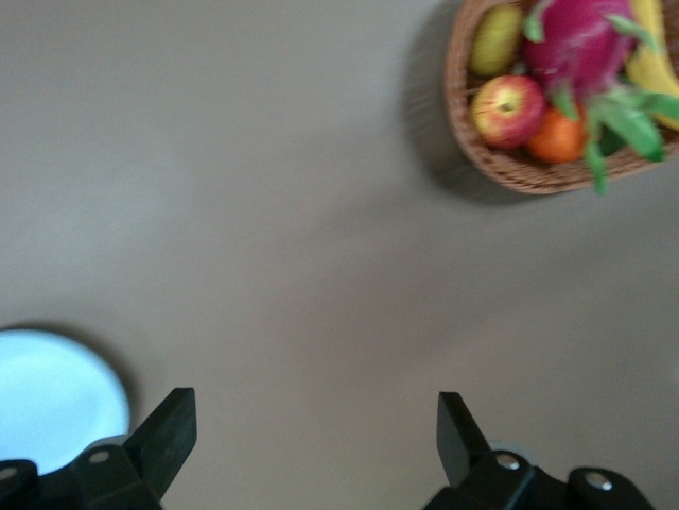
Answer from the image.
(1) would the apple @ (510, 105) be more than 20 cm across
Format: JSON
Solution: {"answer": false}
(2) Can you estimate how far the banana @ (649, 69) is from the apple @ (510, 105)? (in cm) Roughly is fine. Format: JSON
Solution: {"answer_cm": 19}
(3) How much distance separates the camera from the apple @ (510, 105)? (in cm) Roughly is fine. Format: JSON
Solution: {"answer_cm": 41}
